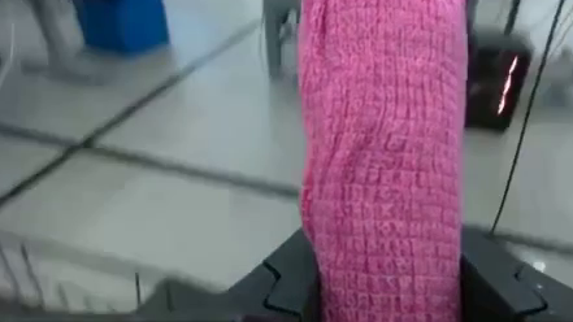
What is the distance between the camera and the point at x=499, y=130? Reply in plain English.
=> Looks like 2.2 m.
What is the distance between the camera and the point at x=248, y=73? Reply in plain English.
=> Looks like 2.9 m.
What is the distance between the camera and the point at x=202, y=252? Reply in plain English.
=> Looks like 1.6 m.
